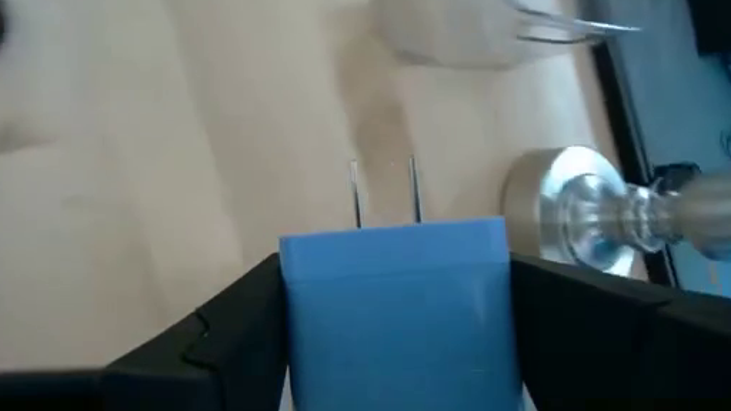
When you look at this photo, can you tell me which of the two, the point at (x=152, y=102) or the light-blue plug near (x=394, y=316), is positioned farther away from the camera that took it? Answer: the point at (x=152, y=102)
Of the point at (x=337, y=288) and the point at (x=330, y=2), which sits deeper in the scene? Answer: the point at (x=330, y=2)
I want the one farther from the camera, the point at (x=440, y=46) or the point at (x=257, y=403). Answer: the point at (x=440, y=46)
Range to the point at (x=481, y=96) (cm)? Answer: ~37.2 centimetres
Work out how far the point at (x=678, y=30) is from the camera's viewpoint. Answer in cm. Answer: ~228.8 centimetres
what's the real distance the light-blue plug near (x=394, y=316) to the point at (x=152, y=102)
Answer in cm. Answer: ~21.1 centimetres
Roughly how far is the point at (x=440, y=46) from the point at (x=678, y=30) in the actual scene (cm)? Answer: ~255.4 centimetres
